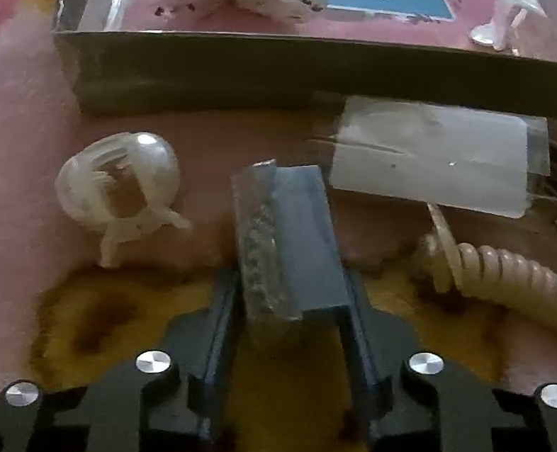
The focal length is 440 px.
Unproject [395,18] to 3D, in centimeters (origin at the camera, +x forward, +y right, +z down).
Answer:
(21.5, 6.5, -11.3)

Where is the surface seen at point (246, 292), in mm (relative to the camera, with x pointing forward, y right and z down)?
(105, -8, 16)

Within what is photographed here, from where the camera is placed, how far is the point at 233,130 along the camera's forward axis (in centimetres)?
16.1

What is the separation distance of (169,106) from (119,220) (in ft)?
0.202

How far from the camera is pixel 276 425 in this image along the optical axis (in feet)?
0.365

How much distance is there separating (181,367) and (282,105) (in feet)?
0.371

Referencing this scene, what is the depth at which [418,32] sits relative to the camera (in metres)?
0.211

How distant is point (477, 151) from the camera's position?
0.140 meters

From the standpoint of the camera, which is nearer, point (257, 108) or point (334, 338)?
point (334, 338)

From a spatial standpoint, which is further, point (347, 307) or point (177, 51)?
point (177, 51)

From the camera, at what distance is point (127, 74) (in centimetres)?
14.3

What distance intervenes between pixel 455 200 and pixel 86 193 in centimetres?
11.3

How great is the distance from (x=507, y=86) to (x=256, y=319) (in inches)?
5.93

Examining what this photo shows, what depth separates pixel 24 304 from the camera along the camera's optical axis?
0.119m

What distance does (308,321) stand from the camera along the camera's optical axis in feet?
0.327

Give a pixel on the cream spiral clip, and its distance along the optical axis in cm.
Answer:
[515,285], 12.5 cm

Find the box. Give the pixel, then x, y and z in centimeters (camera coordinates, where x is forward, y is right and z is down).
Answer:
[324,73], at (15.2, 1.7, -5.6)

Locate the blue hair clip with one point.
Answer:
[288, 243]

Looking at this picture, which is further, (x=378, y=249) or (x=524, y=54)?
(x=524, y=54)

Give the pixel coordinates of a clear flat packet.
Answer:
[437, 165]

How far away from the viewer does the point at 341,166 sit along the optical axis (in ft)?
0.487
